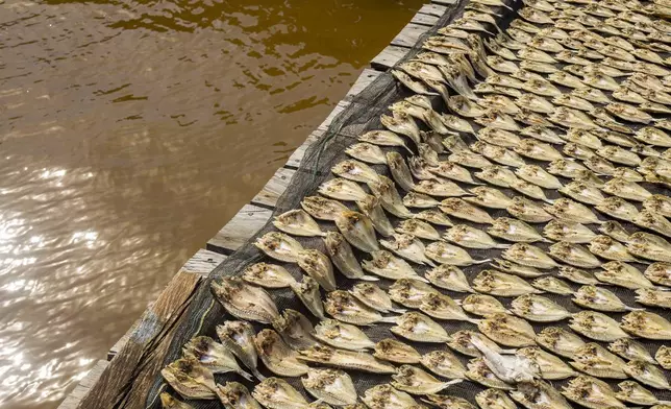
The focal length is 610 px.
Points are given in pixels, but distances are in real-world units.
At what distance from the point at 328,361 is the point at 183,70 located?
5132mm

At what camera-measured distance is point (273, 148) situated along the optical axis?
6238 mm

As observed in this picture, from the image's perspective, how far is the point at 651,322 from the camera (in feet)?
9.87

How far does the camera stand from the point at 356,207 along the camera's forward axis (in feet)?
11.3

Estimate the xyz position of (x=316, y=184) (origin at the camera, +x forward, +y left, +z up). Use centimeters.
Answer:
(363, 11, 12)

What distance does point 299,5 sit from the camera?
324 inches

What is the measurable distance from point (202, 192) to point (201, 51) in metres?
2.45

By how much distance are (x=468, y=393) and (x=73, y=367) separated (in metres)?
3.02

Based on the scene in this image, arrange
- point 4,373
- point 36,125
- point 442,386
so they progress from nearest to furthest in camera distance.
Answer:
point 442,386 < point 4,373 < point 36,125

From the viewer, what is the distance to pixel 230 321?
2775mm

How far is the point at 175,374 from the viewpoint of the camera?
8.31ft

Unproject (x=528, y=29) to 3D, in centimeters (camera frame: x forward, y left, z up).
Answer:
(543, -172, 156)

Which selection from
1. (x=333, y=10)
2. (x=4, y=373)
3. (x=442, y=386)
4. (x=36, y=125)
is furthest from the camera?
(x=333, y=10)

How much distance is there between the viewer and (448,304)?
3062mm

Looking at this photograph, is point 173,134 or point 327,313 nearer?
point 327,313

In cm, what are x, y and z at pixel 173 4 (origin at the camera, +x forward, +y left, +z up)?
(807, 215, 265)

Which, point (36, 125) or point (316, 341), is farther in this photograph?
point (36, 125)

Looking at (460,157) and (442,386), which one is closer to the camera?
(442,386)

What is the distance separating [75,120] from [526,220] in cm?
473

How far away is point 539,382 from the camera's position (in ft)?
8.96

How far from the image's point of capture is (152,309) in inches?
107

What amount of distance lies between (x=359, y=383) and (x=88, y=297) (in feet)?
9.61

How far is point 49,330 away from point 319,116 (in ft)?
11.3
